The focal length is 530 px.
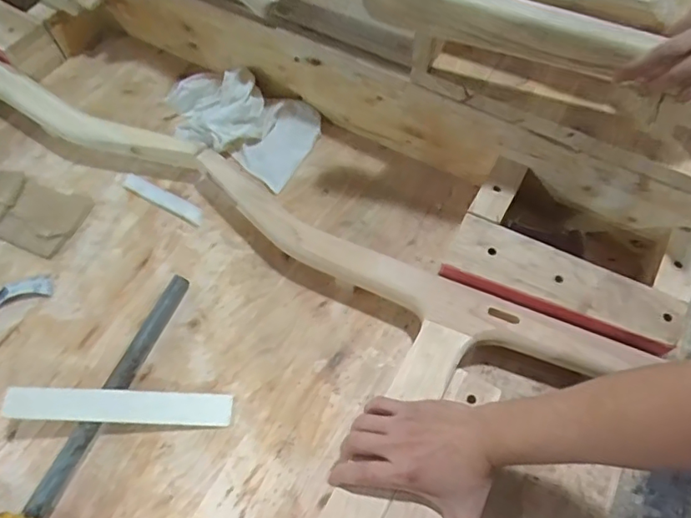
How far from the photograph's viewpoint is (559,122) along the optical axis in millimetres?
541

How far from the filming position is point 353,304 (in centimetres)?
64.1

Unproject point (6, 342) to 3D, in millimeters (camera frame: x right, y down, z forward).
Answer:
(-397, 97, 621)

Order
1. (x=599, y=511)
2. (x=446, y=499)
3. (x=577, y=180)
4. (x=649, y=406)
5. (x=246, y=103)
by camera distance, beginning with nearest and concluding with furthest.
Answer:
1. (x=649, y=406)
2. (x=446, y=499)
3. (x=599, y=511)
4. (x=577, y=180)
5. (x=246, y=103)

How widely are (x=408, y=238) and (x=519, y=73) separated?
0.231m

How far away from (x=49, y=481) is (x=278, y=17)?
57.2 cm

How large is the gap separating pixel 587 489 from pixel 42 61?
0.907 meters

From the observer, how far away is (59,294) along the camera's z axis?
647 mm

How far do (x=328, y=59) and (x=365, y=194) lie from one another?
17.3cm

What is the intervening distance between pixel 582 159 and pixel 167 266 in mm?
504

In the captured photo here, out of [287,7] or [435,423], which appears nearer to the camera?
[435,423]

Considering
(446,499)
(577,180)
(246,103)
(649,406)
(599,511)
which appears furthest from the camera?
(246,103)

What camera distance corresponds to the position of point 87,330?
629mm

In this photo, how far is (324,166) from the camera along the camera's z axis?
725 millimetres

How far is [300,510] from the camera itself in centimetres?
53.2

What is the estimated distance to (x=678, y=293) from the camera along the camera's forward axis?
0.553 metres

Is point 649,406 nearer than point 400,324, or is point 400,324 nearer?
point 649,406

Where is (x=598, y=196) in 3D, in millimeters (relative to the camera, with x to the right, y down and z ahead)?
(292, -72, 612)

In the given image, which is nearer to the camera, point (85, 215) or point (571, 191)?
point (571, 191)

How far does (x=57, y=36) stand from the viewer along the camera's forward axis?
78.6cm

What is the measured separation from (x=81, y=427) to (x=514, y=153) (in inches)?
22.36

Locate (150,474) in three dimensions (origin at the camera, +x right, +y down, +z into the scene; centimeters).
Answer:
(-20.1, 22.2, 54.8)

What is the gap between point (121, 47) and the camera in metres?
0.829
